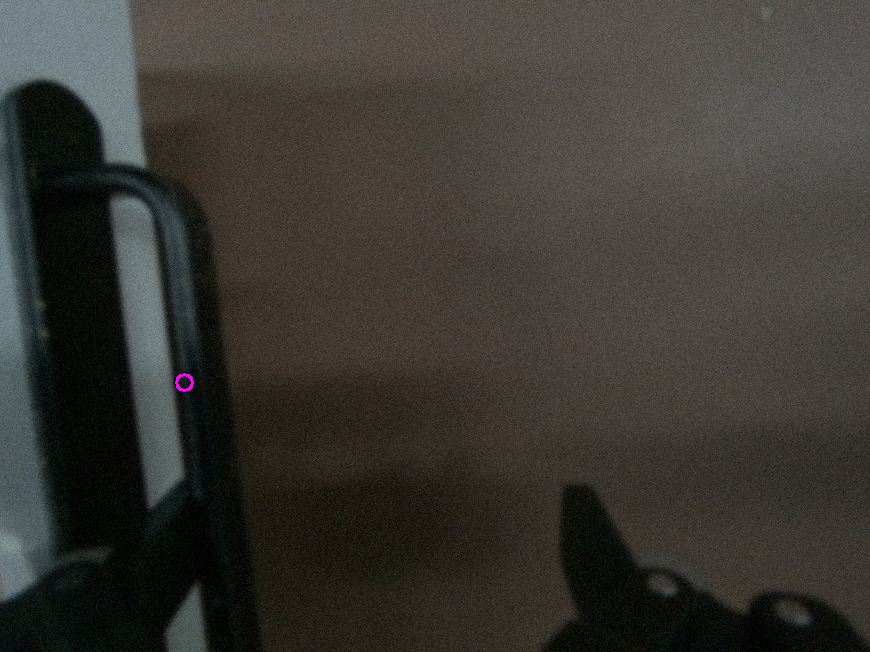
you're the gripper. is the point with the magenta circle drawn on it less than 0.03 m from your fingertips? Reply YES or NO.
NO.
